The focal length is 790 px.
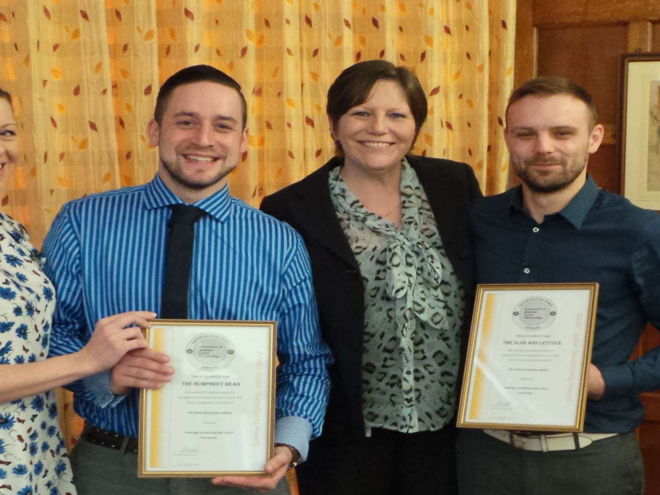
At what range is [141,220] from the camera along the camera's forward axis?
1.97 meters

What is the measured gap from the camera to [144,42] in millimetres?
3201

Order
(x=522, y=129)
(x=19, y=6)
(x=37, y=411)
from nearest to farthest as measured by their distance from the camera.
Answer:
(x=37, y=411) < (x=522, y=129) < (x=19, y=6)

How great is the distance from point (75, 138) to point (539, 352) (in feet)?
7.05

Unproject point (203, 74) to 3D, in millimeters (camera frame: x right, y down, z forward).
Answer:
(-320, -436, 1992)

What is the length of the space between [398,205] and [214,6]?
141cm

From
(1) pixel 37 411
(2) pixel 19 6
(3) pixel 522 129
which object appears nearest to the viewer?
(1) pixel 37 411

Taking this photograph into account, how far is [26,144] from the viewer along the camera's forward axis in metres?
3.23

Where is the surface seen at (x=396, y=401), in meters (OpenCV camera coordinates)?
(0.18, 0.42, 2.18)

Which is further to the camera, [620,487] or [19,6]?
[19,6]

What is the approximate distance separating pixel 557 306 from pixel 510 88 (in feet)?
4.95

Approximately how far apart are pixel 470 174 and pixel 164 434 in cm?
126

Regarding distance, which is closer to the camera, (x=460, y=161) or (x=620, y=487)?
(x=620, y=487)

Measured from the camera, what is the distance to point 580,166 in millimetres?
2092

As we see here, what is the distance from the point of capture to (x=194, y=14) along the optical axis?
10.5 ft

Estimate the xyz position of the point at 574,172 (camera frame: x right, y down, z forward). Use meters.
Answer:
(0.63, -0.19, 2.08)

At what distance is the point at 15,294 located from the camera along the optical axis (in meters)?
1.70

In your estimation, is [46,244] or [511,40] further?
[511,40]

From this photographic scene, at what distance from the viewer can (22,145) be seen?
3238 mm

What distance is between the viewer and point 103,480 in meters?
1.87

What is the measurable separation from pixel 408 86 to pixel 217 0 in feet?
4.20

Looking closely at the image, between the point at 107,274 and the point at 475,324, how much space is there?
0.91m

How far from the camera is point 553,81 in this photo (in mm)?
2126
